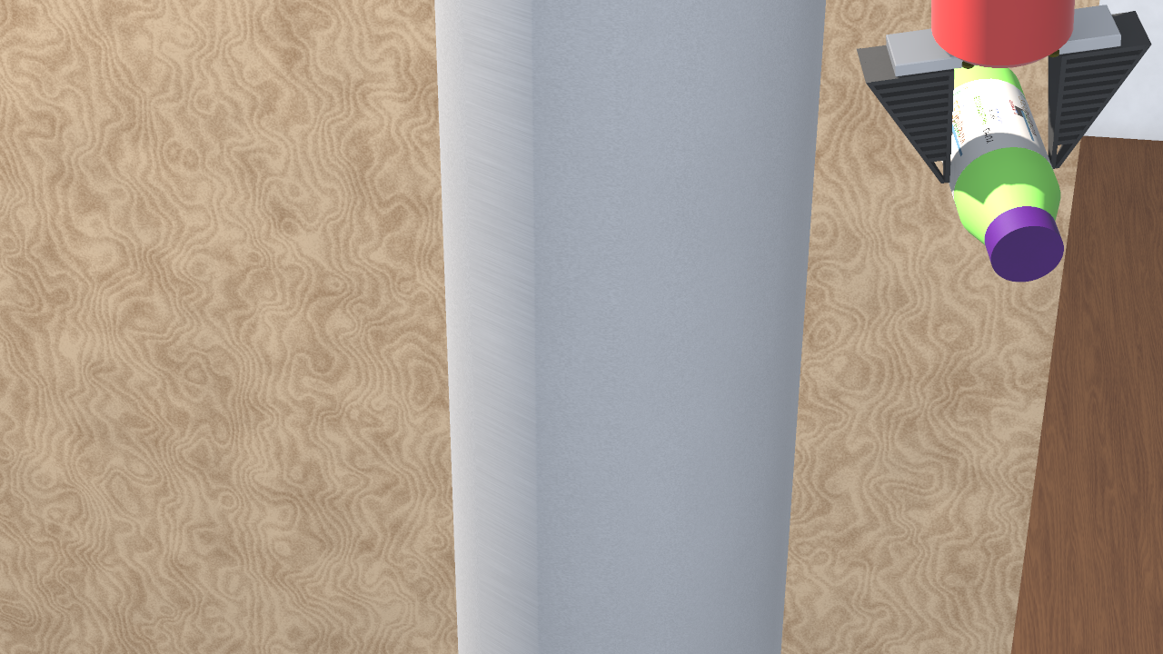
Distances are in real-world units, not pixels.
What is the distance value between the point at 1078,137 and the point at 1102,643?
1.72 metres

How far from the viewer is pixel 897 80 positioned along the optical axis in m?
0.76

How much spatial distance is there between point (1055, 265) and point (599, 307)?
0.47m

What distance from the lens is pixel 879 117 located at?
91.7cm

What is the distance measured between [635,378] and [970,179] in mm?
465

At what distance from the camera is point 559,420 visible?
363 mm

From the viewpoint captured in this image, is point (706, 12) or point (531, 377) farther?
point (531, 377)

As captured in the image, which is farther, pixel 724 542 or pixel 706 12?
pixel 724 542

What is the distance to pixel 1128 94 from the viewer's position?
3565mm

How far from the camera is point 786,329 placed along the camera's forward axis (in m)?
0.37

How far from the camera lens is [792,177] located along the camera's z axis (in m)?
0.35

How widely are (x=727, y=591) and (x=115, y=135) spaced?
2.292 feet

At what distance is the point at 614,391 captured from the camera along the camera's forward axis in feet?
1.17

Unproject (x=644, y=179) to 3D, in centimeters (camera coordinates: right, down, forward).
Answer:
(1.1, -2.6, 33.6)

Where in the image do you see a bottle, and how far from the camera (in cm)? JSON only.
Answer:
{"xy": [1003, 174], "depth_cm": 77.9}

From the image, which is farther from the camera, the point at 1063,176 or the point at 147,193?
the point at 147,193

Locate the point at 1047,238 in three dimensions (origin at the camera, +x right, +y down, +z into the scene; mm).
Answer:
(190, -36, 765)

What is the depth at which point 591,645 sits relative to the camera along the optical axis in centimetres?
38.7
